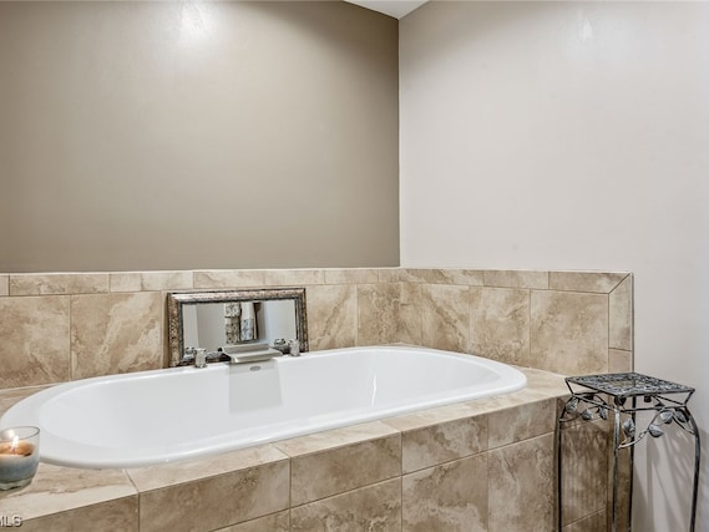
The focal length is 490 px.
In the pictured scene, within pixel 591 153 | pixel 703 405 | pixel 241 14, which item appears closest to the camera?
pixel 703 405

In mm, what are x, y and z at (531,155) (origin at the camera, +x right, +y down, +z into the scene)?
(797, -501, 2257)

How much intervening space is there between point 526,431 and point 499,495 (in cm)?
22

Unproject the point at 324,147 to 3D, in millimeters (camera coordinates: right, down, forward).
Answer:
(-165, -647, 2693)

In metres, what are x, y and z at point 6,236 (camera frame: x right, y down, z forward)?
(-1.35, -0.12, 1.87)

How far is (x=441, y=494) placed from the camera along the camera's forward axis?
1408 millimetres

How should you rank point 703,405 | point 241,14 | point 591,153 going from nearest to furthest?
point 703,405 → point 591,153 → point 241,14

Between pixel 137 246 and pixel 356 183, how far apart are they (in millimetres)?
1236

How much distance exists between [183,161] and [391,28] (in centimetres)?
156

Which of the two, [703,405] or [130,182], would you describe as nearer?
[703,405]

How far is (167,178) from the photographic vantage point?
2208 mm

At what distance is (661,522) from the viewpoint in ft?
5.83

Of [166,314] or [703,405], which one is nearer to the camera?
[703,405]

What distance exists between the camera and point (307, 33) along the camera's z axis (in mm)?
2641

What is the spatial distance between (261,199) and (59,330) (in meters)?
1.07

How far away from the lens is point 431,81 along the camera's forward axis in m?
2.77

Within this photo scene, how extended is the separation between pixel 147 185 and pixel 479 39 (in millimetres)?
1763

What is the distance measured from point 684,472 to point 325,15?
2.63 metres

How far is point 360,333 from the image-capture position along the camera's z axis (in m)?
2.76

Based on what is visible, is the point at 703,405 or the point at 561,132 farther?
the point at 561,132

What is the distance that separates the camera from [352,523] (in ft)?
4.08

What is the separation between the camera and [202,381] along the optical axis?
6.86 feet

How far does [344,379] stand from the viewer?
247cm
